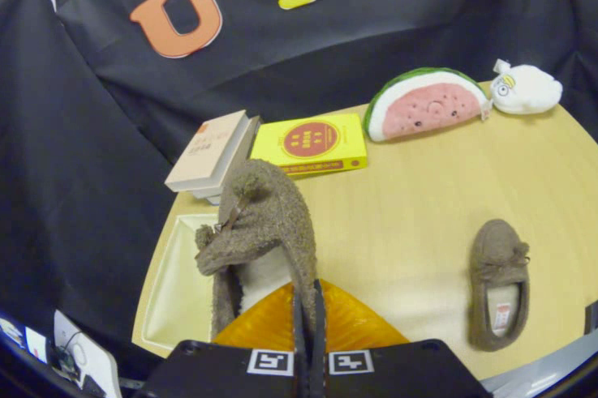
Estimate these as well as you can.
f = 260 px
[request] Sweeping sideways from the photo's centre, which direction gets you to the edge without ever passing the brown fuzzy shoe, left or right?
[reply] Left.
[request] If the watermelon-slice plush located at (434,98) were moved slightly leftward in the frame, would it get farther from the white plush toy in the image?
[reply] Yes.
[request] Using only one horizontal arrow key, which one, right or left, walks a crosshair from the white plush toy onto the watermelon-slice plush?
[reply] Left.
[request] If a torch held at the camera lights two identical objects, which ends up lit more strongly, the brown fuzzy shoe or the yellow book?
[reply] The brown fuzzy shoe.
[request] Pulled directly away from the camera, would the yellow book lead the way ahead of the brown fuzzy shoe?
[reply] Yes.
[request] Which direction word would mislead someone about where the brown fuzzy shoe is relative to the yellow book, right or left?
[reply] Left.
